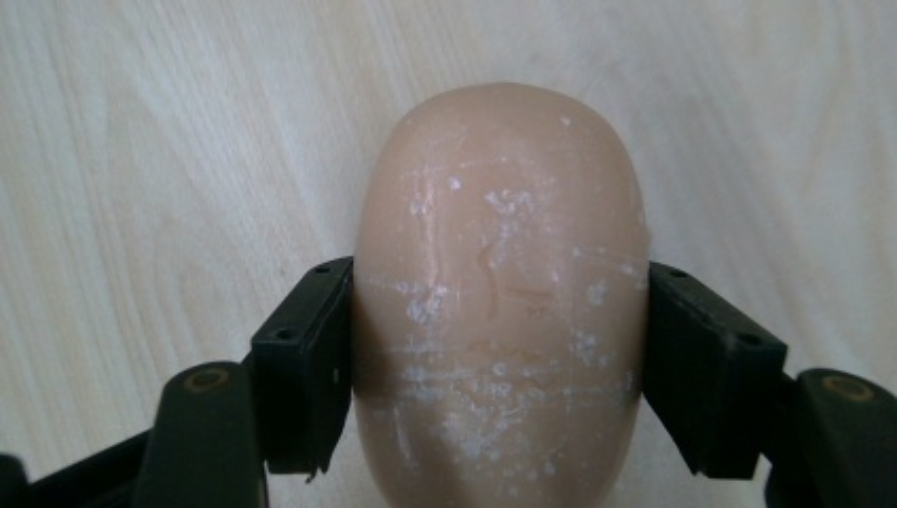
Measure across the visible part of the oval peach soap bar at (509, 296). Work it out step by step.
Real size ≈ 5.2 cm
Edge pixels: (354, 296), (646, 296)
Size in the image = 646 − 354 = 292 px
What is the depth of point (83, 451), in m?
0.123
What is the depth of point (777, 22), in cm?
12.3
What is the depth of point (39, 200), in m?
0.122
